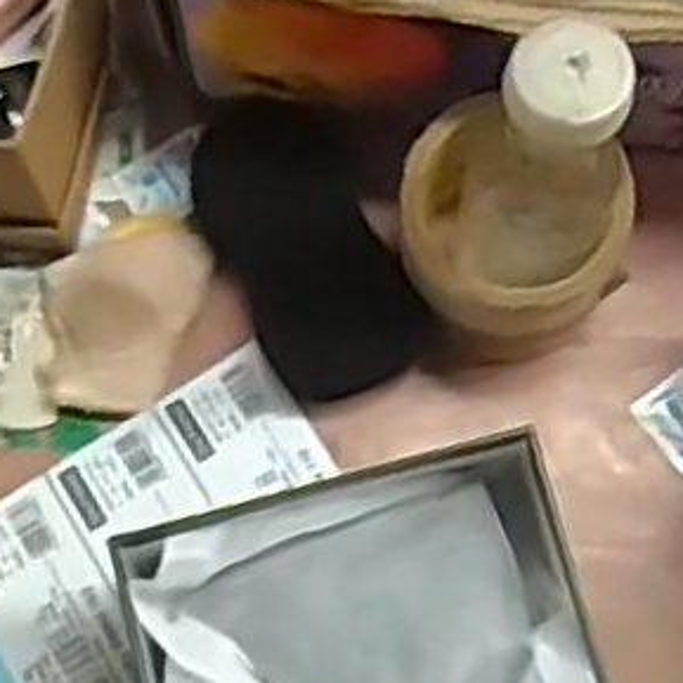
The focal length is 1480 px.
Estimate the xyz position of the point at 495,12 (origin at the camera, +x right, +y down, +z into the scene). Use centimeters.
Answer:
(5.4, -11.6, 51.7)

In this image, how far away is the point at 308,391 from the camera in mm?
620

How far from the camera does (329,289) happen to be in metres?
0.61

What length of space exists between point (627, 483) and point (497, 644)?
11.8 cm

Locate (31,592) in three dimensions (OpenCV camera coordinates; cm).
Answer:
(-12.4, 10.0, 59.9)

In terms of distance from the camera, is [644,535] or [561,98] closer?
[561,98]

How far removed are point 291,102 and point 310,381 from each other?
11.6cm

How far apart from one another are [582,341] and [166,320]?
0.18 m

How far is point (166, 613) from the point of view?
0.54 metres

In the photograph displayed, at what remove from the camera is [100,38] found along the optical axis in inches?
23.58

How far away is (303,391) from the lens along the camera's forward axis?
620 mm

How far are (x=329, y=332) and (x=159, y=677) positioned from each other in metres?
0.16

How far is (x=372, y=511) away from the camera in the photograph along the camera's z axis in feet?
1.79

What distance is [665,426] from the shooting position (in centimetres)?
61.5

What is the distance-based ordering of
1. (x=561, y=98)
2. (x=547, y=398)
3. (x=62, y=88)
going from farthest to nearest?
(x=547, y=398) → (x=62, y=88) → (x=561, y=98)

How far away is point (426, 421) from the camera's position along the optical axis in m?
0.63

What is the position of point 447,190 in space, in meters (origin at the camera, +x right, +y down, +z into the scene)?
(0.040, -0.057, 0.561)

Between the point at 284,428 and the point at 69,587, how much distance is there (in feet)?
0.35

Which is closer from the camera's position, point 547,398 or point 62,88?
point 62,88

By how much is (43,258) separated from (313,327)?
0.401ft

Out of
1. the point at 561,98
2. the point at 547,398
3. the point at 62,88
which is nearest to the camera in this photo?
the point at 561,98

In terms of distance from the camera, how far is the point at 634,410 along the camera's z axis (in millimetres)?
621

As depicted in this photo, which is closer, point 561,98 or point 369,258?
point 561,98
